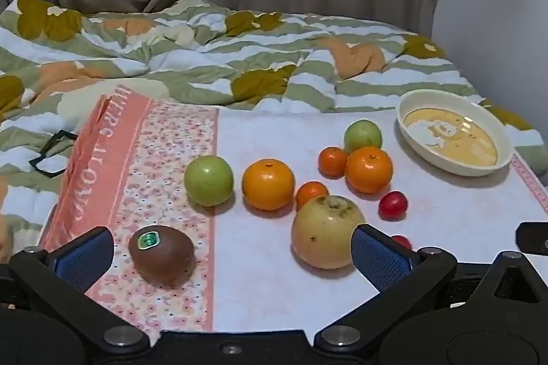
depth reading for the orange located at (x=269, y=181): 15.1 inches
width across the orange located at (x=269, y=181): 2.2 inches
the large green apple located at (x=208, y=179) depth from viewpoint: 15.2 inches
